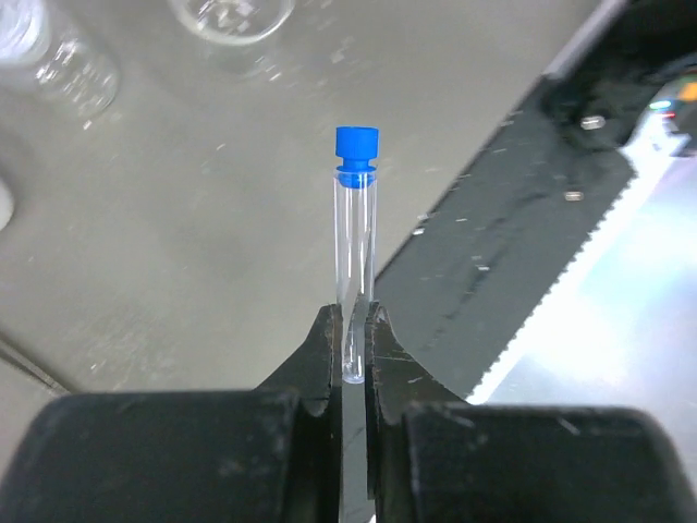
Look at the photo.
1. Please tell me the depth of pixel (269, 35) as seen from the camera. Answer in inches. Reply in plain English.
The distance from the camera to pixel (269, 35) is 10.2in.
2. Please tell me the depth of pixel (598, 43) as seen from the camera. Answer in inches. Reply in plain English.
The distance from the camera to pixel (598, 43) is 12.2in.
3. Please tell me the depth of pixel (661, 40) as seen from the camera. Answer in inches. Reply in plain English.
The distance from the camera to pixel (661, 40) is 11.2in.
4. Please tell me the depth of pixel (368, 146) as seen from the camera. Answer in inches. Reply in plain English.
The distance from the camera to pixel (368, 146) is 4.8in.
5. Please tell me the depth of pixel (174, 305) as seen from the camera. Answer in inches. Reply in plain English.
The distance from the camera to pixel (174, 305) is 10.4in.
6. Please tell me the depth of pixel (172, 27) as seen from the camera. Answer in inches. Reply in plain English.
The distance from the camera to pixel (172, 27) is 9.7in.
